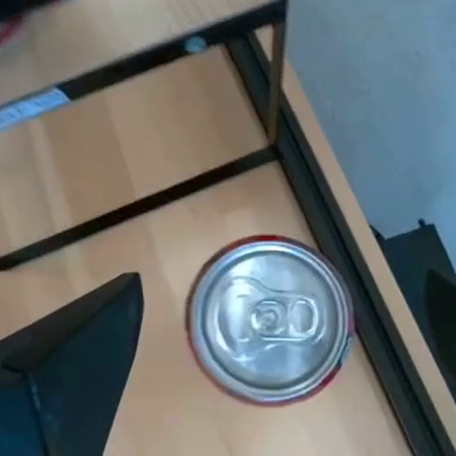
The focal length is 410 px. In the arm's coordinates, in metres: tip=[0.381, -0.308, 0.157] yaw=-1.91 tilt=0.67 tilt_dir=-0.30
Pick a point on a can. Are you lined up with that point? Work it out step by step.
Can: at (267, 322)
Going straight down, the gripper lands at: (276, 311)
Offset right in the image ≈ -0.003 m
Offset up in the image ≈ -0.003 m
Image right, in the arm's axes = (cos(yaw), sin(yaw)) = (cos(-1.91), sin(-1.91)) = (-0.333, -0.943)
Image up, in the arm's axes = (-sin(yaw), cos(yaw)) = (0.943, -0.333)
Move = offset right · image right + offset up · image up = -0.003 · (-0.333, -0.943) + (-0.003) · (0.943, -0.333) = (-0.002, 0.004) m
Target = tip + move = (0.381, -0.308) + (-0.002, 0.004) = (0.379, -0.304) m
Length of the move = √((-0.002)² + 0.004²) = 0.004 m
Lined up (within 0.02 m)? 0.004 < 0.02, so yes
